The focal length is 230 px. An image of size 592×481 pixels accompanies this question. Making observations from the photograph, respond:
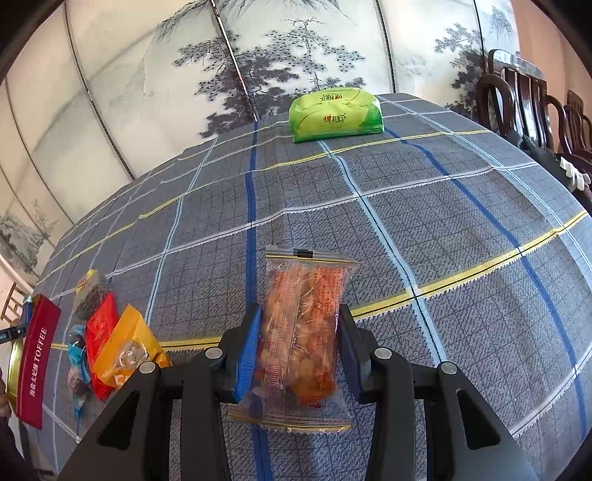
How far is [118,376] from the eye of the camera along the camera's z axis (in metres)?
0.096

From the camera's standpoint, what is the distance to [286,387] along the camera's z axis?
9.1 cm

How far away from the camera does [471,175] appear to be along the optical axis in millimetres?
184

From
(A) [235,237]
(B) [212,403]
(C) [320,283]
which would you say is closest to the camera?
(B) [212,403]

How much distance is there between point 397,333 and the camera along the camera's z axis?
0.115 meters

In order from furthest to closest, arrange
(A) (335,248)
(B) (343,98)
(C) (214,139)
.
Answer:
(C) (214,139) > (B) (343,98) > (A) (335,248)

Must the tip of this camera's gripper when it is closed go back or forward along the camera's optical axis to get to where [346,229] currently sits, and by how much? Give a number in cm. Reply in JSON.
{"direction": "forward", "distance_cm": 4.9}

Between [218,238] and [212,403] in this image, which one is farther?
[218,238]

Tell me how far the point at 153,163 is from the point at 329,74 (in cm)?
66.2

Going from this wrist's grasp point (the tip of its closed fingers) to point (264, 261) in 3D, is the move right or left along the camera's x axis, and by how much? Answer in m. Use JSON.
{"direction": "left", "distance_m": 0.026}

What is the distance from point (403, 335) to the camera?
0.113 meters

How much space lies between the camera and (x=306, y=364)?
3.78 inches

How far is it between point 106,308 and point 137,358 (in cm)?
12.4

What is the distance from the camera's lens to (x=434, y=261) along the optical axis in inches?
5.38

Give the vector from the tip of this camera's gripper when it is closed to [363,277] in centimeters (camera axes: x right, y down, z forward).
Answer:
(4.3, -2.0, 1.5)

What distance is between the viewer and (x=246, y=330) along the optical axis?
90 mm

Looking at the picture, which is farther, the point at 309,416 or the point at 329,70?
the point at 329,70

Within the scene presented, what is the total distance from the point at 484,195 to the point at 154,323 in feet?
1.071

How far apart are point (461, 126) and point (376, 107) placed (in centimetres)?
16.9

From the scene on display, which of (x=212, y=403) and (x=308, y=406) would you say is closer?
(x=212, y=403)

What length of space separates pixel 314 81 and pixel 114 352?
0.770 m

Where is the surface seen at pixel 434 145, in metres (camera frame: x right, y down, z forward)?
(0.182, -0.139, 0.238)

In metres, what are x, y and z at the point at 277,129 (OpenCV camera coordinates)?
(-0.038, -0.237, 0.399)

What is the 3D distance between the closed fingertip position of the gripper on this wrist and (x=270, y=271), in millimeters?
30

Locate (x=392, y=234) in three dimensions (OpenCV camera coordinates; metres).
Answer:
(0.073, -0.013, 0.163)

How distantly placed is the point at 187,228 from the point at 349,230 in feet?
0.593

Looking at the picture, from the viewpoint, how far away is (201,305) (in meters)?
0.163
